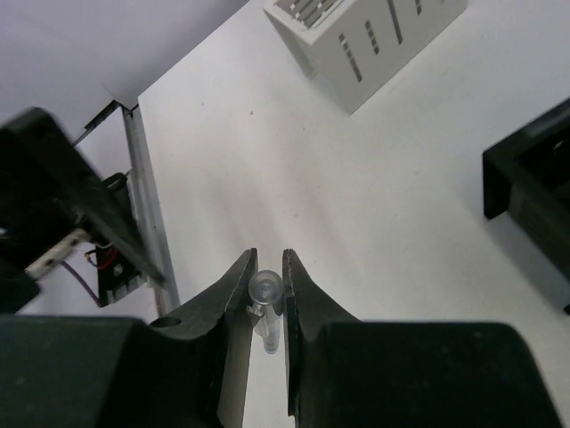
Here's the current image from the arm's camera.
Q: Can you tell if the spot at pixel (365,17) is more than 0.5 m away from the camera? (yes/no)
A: No
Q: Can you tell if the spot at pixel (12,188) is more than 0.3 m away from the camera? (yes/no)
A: No
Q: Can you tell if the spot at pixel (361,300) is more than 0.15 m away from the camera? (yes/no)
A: Yes
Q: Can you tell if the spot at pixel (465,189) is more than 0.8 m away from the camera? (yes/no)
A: No
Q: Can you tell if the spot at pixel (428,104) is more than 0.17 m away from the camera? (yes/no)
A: Yes
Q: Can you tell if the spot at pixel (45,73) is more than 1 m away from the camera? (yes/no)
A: No
